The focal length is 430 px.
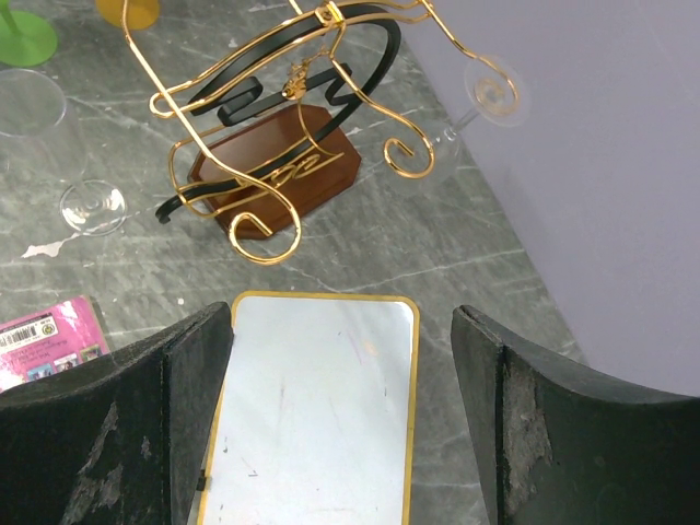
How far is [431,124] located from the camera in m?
0.674

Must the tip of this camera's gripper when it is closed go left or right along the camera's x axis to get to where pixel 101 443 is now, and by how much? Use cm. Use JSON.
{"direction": "left", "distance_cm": 3.8}

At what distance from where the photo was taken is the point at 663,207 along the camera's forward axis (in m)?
0.471

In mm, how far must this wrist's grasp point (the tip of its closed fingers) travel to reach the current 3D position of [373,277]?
432

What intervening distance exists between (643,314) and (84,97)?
745 millimetres

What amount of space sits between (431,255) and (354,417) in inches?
10.96

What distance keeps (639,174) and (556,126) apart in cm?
11.6

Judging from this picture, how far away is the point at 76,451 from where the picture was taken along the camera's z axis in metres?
0.062

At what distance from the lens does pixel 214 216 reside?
0.518 metres

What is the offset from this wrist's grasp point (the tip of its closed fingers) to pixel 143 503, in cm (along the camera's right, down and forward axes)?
(-4.0, 3.2, -6.5)

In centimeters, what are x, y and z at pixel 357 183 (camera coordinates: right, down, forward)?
(-0.2, -10.7, 60.7)

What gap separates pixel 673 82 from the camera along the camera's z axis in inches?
16.34

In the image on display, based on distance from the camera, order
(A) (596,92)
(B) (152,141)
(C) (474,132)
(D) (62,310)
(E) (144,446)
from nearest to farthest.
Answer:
(E) (144,446) → (D) (62,310) → (A) (596,92) → (B) (152,141) → (C) (474,132)

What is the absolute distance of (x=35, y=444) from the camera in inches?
2.16

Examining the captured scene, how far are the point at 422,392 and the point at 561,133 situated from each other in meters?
0.376

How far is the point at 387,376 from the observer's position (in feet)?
1.378

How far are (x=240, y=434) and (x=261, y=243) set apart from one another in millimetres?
225

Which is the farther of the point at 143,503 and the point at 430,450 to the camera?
the point at 430,450

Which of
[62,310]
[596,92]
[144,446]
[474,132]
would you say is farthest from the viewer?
[474,132]

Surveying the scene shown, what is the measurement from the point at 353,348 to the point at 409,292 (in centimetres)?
17.9

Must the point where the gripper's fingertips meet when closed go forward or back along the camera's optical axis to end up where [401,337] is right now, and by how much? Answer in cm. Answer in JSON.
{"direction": "forward", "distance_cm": 27.7}

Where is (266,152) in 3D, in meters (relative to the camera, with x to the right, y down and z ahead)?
(-0.119, -0.138, 0.556)

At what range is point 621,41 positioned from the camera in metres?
0.438

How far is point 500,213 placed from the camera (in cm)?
67.7

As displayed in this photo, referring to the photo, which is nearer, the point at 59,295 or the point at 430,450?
the point at 59,295

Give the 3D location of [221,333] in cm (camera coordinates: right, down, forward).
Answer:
(-4.2, 2.2, 13.1)
